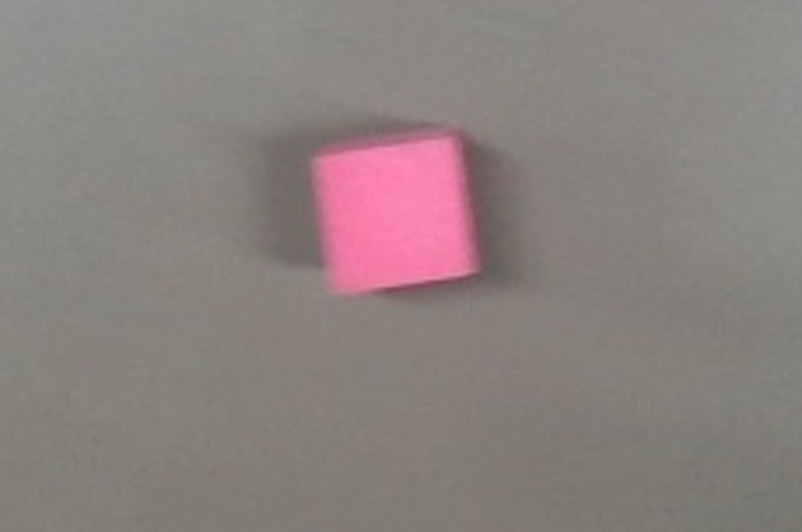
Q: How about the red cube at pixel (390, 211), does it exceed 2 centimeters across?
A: yep
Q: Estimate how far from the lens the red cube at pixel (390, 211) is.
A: About 56.6 centimeters from the camera.
